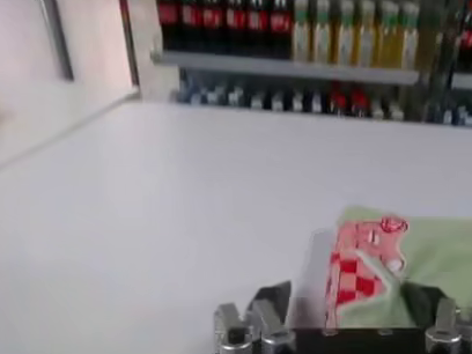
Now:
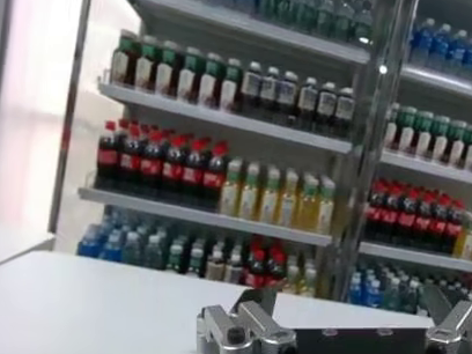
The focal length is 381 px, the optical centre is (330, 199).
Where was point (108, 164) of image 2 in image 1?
[170, 22]
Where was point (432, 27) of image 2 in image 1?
out of view
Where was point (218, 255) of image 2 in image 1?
[298, 107]
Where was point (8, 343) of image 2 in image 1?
[124, 181]
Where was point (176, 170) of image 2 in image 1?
[240, 17]
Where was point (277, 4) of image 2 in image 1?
out of view
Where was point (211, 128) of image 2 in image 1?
out of view
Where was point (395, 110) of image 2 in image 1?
out of view
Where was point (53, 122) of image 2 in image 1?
out of view
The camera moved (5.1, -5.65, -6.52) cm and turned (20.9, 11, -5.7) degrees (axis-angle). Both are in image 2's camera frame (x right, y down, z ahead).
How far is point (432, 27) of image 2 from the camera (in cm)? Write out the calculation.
In image 1: out of view, so can't triangulate
Estimated depth ≈ 149.2 cm
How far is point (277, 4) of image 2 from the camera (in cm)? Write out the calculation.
In image 1: out of view, so can't triangulate
Estimated depth ≈ 133.8 cm
